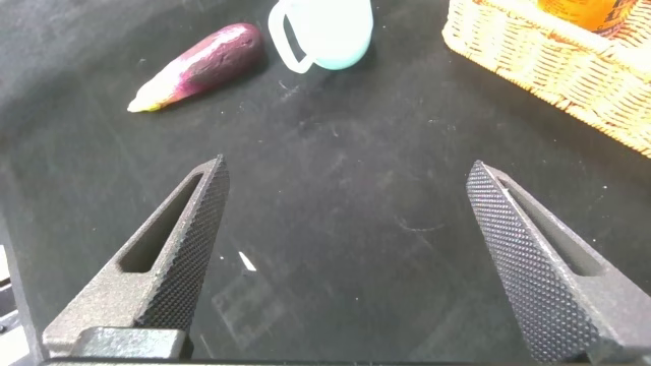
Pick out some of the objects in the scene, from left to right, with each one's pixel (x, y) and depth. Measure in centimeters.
1. purple eggplant: [227, 54], 33.1 cm
2. light blue mug: [334, 35], 28.6 cm
3. wicker basket: [604, 83], 21.5 cm

